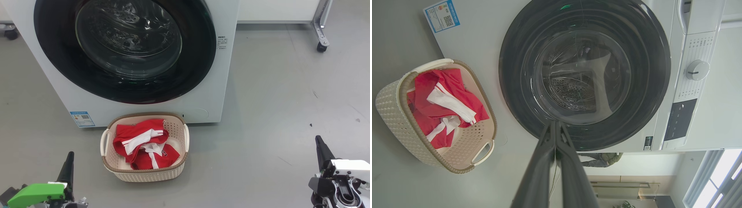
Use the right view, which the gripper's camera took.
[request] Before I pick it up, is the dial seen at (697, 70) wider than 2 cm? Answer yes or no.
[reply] Yes.
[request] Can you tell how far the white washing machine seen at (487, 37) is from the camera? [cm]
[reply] 32 cm, roughly.
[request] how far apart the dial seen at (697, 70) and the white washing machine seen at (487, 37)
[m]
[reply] I'd say 0.47 m.
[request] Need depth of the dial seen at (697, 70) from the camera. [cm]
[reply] 29 cm, roughly.
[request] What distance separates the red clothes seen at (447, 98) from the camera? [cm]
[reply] Approximately 30 cm.
